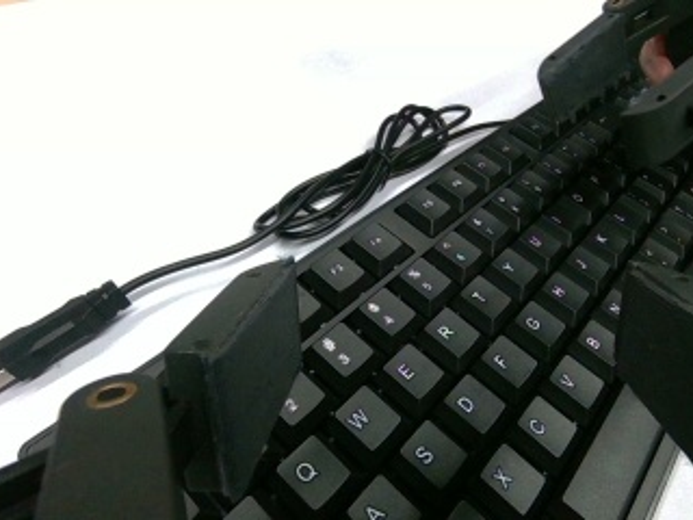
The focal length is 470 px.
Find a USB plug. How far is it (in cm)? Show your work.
Pixel: (46, 341)
Endpoints: (31, 326), (51, 362)
Size in pixels = √((51 − 31)² + (362 − 326)²) = 41 px
Actual size ≈ 1.2 cm
Depth = focal length × actual size ÷ size in pixels = 470 × 1.2 ÷ 41 = 13.8 cm
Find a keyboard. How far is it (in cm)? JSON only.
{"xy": [464, 414], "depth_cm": 13.1}
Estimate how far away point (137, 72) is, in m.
0.251
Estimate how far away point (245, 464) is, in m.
0.075
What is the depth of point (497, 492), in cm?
11.9
